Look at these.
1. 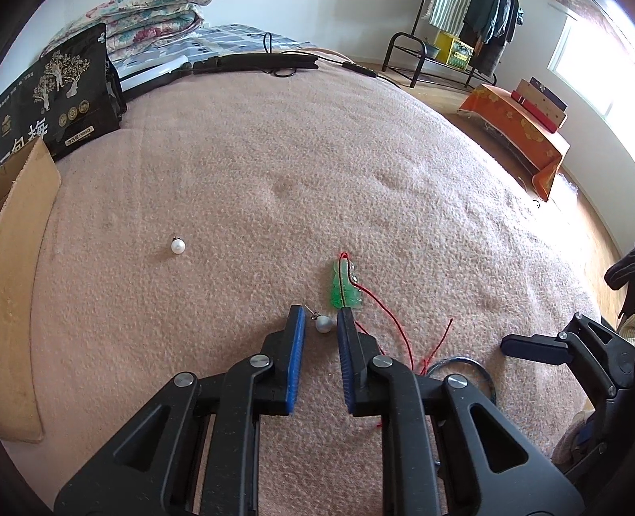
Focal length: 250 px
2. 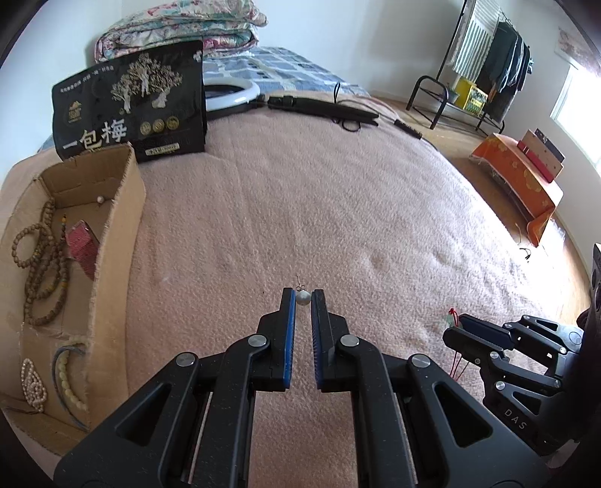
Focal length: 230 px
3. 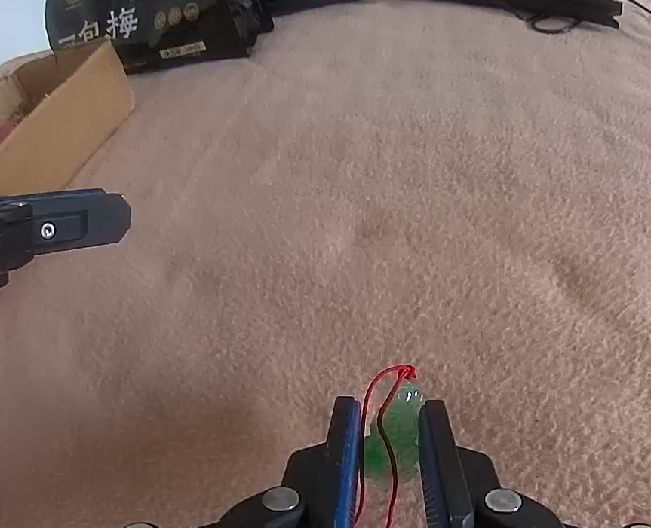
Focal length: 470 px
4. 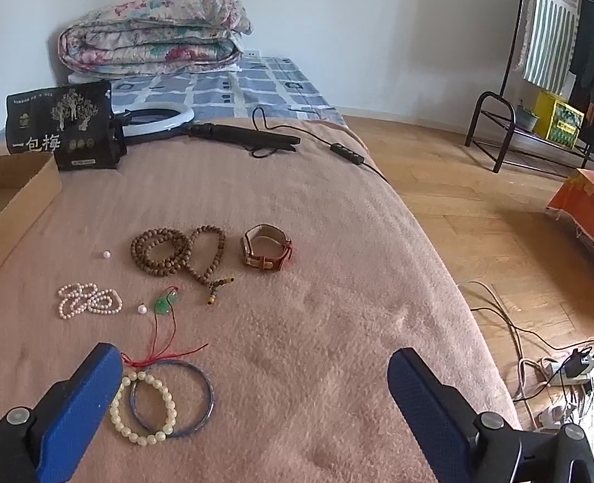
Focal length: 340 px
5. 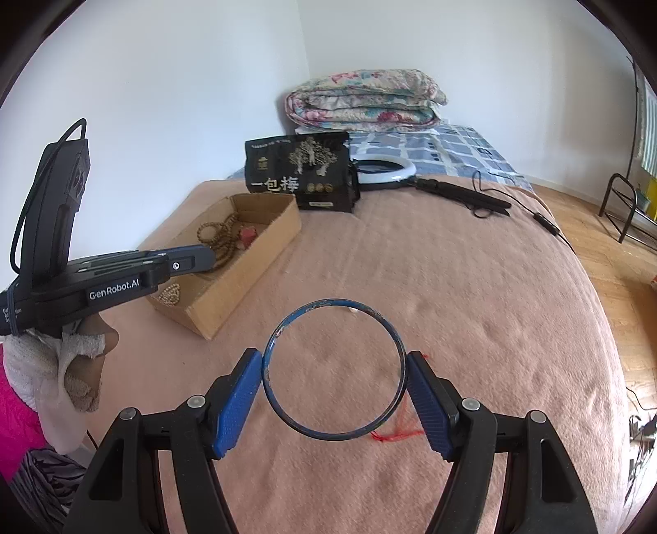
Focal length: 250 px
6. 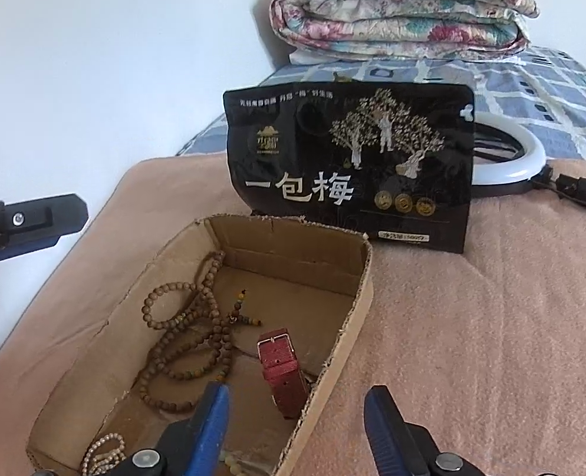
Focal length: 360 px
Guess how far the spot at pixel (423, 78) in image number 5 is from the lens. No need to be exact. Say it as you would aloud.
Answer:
Seventy-six centimetres
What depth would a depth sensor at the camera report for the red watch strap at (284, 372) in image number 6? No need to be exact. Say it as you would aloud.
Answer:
Nineteen centimetres
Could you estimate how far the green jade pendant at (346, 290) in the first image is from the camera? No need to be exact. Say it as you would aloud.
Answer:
Fourteen centimetres
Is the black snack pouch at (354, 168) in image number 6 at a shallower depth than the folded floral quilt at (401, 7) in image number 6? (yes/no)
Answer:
Yes
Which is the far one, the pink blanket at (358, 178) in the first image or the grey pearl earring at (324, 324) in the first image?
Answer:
The pink blanket
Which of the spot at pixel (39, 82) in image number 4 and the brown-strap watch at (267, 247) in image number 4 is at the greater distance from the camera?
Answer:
The spot at pixel (39, 82) in image number 4
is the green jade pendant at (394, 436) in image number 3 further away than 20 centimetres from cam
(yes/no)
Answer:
No
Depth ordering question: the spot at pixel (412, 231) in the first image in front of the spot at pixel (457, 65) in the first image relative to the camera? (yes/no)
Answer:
Yes
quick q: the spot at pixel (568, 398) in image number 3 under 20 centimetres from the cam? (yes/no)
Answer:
Yes
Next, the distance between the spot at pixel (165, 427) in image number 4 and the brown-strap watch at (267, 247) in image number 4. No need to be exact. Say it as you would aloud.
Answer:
Twenty-three centimetres
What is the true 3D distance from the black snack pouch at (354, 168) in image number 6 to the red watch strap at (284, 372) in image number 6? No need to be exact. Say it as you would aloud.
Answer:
Twenty centimetres
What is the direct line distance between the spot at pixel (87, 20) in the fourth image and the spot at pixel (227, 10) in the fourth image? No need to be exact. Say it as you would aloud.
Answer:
Fifty-three centimetres
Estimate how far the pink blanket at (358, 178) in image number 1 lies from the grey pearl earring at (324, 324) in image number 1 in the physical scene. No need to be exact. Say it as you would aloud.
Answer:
Twelve centimetres
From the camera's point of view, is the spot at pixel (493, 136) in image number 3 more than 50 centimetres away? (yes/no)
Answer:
No
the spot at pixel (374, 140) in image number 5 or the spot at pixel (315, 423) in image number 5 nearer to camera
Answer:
The spot at pixel (315, 423) in image number 5
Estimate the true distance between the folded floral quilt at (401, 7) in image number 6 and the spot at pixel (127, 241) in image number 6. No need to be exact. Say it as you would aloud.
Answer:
Ninety-one centimetres
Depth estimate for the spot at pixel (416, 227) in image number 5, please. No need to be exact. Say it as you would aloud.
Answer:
Forty centimetres
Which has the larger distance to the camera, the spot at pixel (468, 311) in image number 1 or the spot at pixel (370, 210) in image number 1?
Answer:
The spot at pixel (370, 210) in image number 1
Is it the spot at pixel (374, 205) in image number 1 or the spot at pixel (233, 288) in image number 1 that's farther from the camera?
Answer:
The spot at pixel (374, 205) in image number 1
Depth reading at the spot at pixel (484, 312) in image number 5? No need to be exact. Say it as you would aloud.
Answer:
Twenty-seven centimetres
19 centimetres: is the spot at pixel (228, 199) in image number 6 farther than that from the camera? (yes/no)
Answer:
Yes
